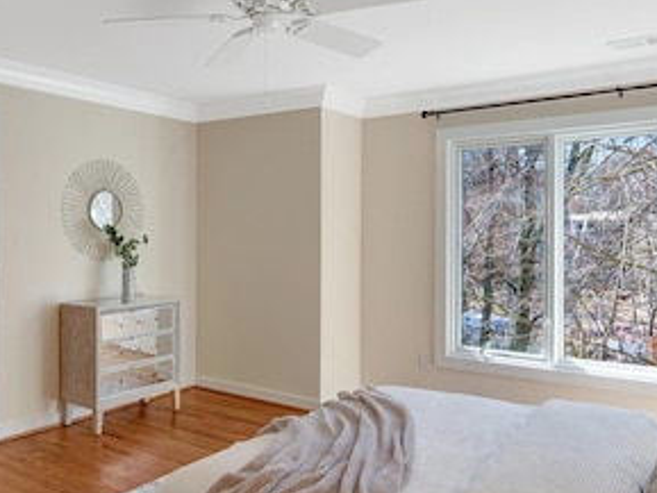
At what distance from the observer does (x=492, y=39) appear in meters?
3.60

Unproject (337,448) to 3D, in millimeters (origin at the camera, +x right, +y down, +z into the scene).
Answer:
(17, 696, 2195)

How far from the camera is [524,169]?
15.6ft

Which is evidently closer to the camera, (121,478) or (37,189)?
(121,478)

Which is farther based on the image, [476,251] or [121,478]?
[476,251]

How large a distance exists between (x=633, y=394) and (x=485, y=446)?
243 centimetres

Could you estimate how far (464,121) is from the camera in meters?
4.83

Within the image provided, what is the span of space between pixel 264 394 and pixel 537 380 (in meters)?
2.00

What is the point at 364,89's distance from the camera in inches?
189

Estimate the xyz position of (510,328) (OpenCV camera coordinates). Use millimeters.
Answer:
(1284, 594, 4811)

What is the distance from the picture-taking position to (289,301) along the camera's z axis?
488 centimetres

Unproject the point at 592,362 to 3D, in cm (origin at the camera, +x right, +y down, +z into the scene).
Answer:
(175, 79, 458)

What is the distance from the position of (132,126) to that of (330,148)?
1549mm

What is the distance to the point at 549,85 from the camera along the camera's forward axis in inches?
177

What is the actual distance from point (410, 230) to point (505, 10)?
2179 millimetres

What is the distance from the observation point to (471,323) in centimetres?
492

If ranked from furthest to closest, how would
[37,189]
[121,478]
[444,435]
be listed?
[37,189], [121,478], [444,435]

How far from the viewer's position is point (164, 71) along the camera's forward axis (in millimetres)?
4092

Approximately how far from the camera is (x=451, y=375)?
16.0 feet

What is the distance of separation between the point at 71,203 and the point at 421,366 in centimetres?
291

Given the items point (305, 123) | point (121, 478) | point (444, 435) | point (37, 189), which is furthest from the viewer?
point (305, 123)

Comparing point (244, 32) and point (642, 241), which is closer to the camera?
point (244, 32)

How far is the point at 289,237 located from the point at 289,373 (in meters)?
1.06
